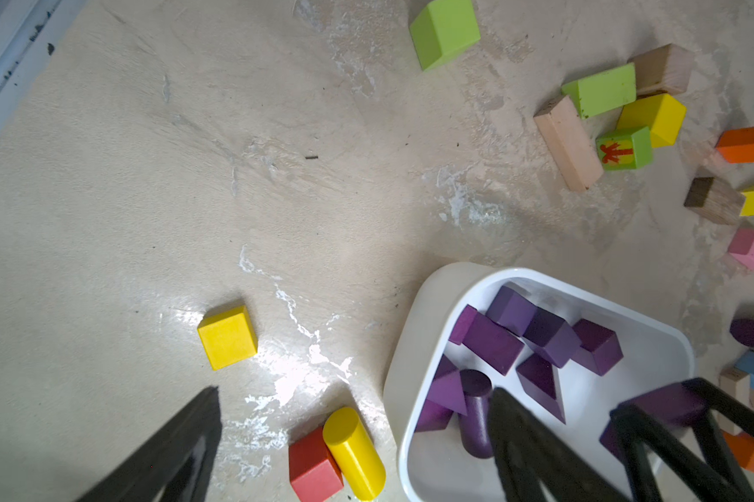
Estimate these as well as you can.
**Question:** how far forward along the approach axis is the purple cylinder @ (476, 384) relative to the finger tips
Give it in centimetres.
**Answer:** Around 10 cm forward.

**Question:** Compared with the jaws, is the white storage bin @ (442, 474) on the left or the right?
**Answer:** Looks like right.

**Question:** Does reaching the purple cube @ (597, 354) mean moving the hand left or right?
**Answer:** Pretty sure it's right.

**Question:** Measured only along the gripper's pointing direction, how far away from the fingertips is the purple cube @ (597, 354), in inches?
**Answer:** Close to 5 in.

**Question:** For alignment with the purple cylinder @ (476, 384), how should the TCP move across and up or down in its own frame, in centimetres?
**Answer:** Go 10 cm right and 12 cm down.

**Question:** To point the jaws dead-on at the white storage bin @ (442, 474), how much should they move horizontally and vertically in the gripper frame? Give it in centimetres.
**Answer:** You'd move 6 cm right and 15 cm down.

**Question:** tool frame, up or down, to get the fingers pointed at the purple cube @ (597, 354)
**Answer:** Move the gripper down.

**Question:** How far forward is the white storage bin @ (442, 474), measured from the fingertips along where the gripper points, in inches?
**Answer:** 2 in more.

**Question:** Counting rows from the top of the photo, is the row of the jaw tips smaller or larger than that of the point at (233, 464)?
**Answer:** The row number is smaller for the jaw tips.

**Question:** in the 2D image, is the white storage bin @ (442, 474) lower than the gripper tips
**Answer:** Yes.

